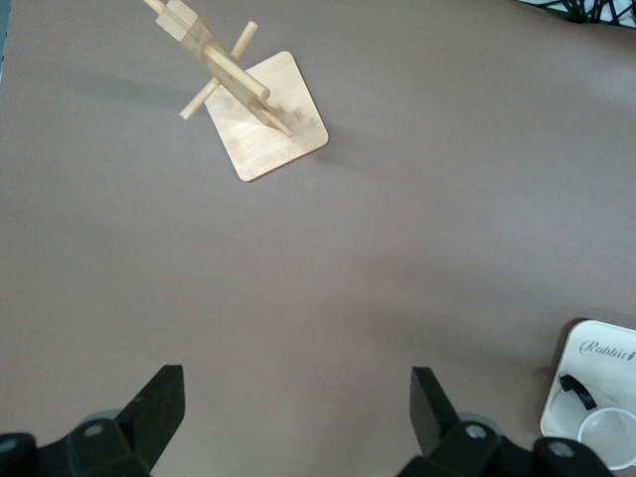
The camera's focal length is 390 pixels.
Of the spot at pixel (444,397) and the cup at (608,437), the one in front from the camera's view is the spot at pixel (444,397).
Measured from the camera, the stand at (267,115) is 510 millimetres away.
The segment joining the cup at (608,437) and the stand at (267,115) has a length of 714 millimetres.
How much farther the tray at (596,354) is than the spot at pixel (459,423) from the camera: 520 millimetres.
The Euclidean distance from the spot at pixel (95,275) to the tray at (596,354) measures 863 millimetres.
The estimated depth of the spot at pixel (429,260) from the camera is 636 millimetres.
